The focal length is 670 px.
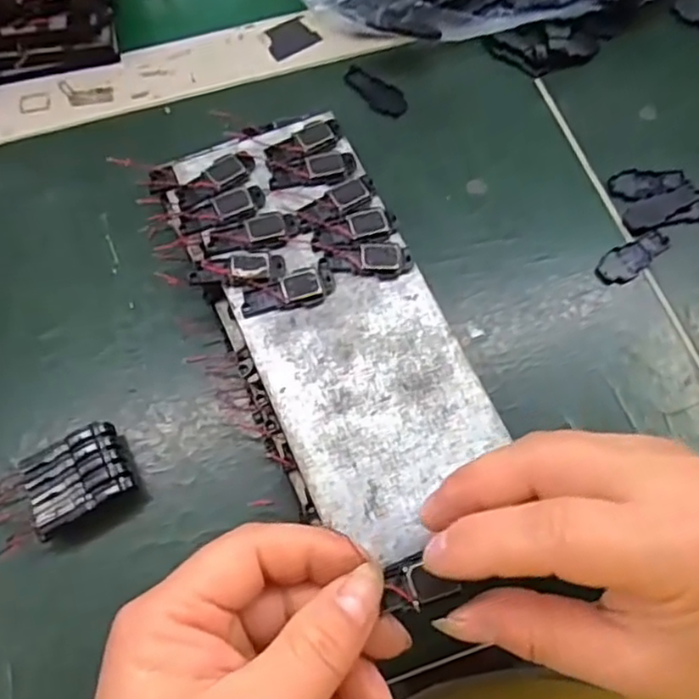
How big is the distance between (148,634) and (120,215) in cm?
21.1

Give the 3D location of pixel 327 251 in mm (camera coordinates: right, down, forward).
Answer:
(-9, -42, 286)

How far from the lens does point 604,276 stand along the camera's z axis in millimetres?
315

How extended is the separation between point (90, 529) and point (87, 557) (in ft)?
0.04

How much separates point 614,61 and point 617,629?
1.000ft

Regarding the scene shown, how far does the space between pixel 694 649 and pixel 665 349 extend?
15.5 centimetres

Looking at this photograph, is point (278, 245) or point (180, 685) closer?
point (180, 685)

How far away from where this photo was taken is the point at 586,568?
173mm

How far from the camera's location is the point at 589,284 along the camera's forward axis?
1.032 ft

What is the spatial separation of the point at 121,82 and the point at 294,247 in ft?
0.51

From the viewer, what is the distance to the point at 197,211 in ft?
0.96

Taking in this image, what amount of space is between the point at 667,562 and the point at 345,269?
6.53 inches

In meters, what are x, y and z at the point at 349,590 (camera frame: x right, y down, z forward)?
(0.000, 0.072, 0.199)

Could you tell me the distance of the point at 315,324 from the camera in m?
0.28

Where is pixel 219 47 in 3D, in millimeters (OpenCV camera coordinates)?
(-72, -167, 369)

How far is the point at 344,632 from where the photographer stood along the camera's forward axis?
7.50 inches

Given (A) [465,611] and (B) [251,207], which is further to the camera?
(B) [251,207]

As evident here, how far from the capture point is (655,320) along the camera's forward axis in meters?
0.31

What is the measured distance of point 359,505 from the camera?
24.7 cm

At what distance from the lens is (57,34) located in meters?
0.34

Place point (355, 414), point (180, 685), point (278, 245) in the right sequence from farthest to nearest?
1. point (278, 245)
2. point (355, 414)
3. point (180, 685)

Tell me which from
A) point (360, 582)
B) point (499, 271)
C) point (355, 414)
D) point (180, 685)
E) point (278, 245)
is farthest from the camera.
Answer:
point (499, 271)

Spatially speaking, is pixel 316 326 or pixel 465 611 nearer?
pixel 465 611
